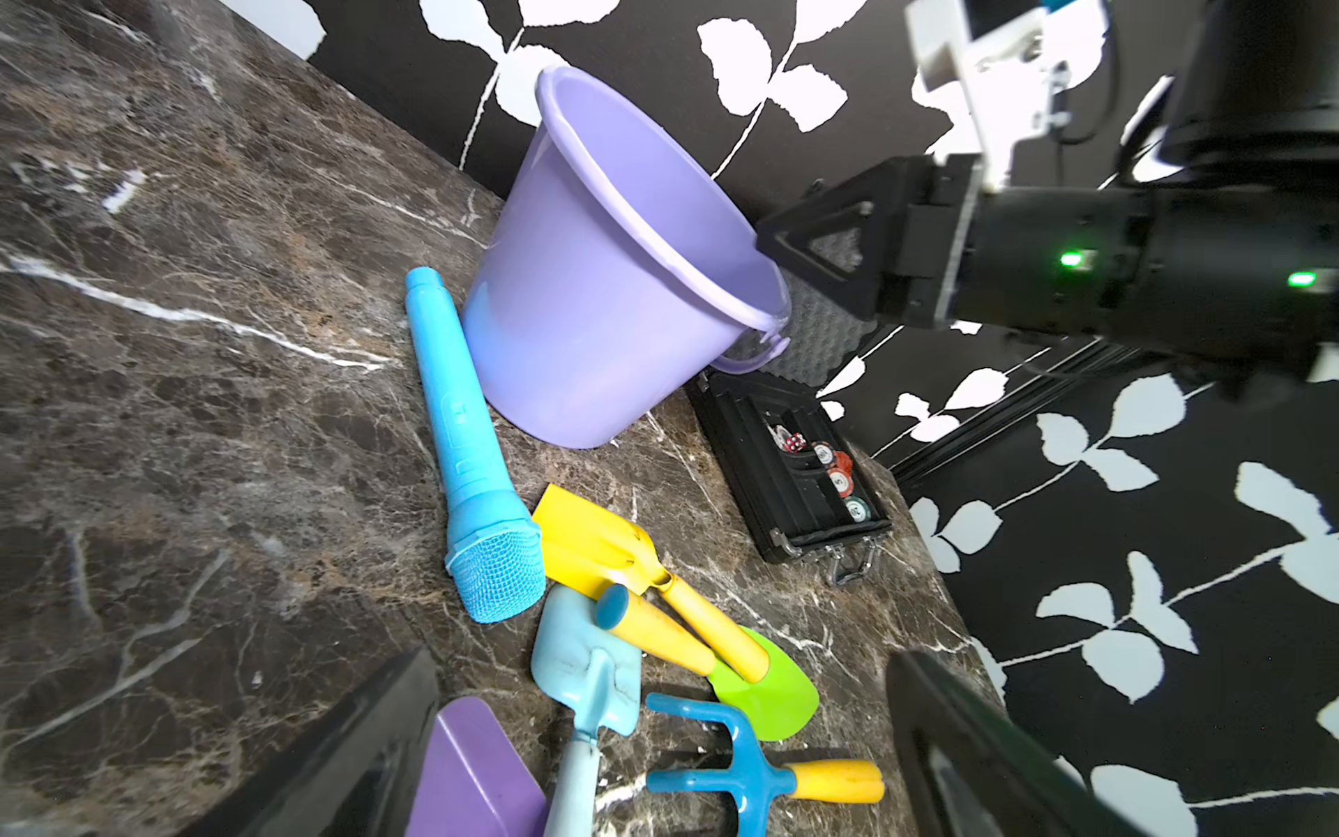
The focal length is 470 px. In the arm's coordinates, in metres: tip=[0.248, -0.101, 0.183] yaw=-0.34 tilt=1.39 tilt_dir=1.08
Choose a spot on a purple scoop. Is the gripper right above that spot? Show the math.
Purple scoop: pixel (481, 797)
Where the gripper would land: (375, 829)
Gap right in the image ≈ 0.035 m
Gap up in the image ≈ 0.012 m
Image right, in the arm's axes = (cos(yaw), sin(yaw)) = (cos(-0.34), sin(-0.34)) = (0.943, -0.333)
Image up, in the arm's axes = (-sin(yaw), cos(yaw)) = (0.333, 0.943)
Move = gap right · image right + gap up · image up = 0.035 · (0.943, -0.333) + 0.012 · (0.333, 0.943) = (0.037, 0.000) m
New position = tip + move = (0.248, -0.101) + (0.037, 0.000) = (0.285, -0.101) m
Length of the move = √(0.037² + 0.000²) = 0.037 m
Lined up (within 0.02 m)? 0.037 ≥ 0.02, so no
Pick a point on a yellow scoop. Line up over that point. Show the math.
Yellow scoop: pixel (597, 547)
Where the gripper would land: (375, 829)
Gap right in the image ≈ 0.069 m
Gap up in the image ≈ 0.134 m
Image right, in the arm's axes = (cos(yaw), sin(yaw)) = (cos(-0.34), sin(-0.34)) = (0.943, -0.333)
Image up, in the arm's axes = (-sin(yaw), cos(yaw)) = (0.333, 0.943)
Move = gap right · image right + gap up · image up = 0.069 · (0.943, -0.333) + 0.134 · (0.333, 0.943) = (0.110, 0.103) m
New position = tip + move = (0.248, -0.101) + (0.110, 0.103) = (0.358, 0.002) m
Length of the move = √(0.110² + 0.103²) = 0.151 m
Lined up to begin with (within 0.02 m)? 0.151 ≥ 0.02, so no
